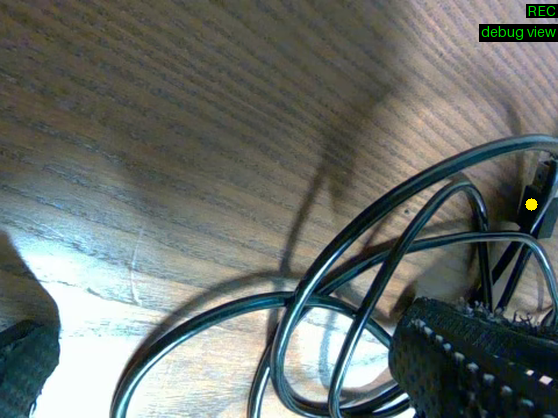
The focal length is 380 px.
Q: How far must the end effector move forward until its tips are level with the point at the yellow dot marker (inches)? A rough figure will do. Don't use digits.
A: Three inches
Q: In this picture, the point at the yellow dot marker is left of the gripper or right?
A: Right
